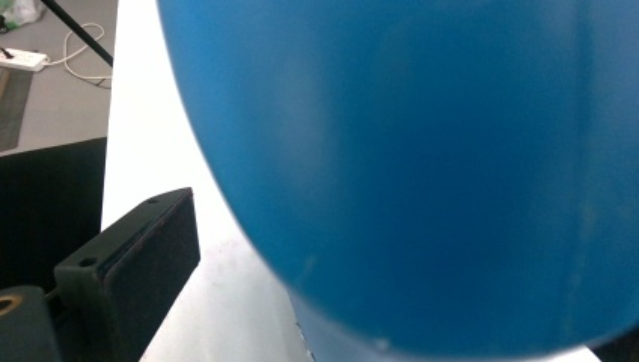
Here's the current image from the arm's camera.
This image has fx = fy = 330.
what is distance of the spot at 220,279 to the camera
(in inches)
~6.9in
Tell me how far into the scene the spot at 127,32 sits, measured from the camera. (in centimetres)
~31.5cm
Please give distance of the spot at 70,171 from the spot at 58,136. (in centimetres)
~94.4cm
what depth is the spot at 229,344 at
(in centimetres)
~15.8cm
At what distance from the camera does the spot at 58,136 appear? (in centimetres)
~116.0cm
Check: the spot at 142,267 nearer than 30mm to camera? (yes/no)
no
